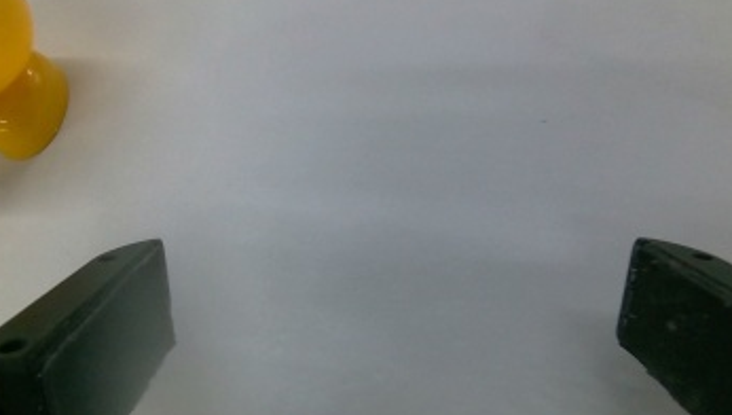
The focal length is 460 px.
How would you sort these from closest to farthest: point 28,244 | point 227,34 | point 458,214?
point 458,214 < point 28,244 < point 227,34

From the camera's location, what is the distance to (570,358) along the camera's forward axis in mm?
109

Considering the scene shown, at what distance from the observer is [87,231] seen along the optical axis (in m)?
0.153

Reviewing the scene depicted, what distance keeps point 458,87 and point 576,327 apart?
0.081 m

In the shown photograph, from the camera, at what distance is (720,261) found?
0.079 m

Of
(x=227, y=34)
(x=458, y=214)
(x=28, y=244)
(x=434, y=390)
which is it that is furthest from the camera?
(x=227, y=34)

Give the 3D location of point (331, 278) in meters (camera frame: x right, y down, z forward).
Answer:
(-0.010, 0.020, 0.129)

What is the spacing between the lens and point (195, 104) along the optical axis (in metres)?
0.171

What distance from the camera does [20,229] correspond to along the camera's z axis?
0.159 m

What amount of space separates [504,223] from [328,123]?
0.216 feet

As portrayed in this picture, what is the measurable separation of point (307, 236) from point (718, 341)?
0.321ft

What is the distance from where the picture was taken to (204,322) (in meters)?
0.130

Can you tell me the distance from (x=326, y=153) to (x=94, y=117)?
0.329ft

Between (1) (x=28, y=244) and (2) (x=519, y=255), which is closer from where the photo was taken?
(2) (x=519, y=255)

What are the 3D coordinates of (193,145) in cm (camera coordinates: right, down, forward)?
(-6.1, -2.2, 16.2)

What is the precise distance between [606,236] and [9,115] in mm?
202

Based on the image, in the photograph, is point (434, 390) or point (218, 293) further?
point (218, 293)

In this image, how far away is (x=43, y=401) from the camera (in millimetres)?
54

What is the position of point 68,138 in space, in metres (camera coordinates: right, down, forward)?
(-0.116, -0.027, 0.175)

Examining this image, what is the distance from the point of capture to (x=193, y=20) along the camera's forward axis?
0.636ft

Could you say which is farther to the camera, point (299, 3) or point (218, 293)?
point (299, 3)

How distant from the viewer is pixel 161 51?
188mm

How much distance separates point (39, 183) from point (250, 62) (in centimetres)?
9.1
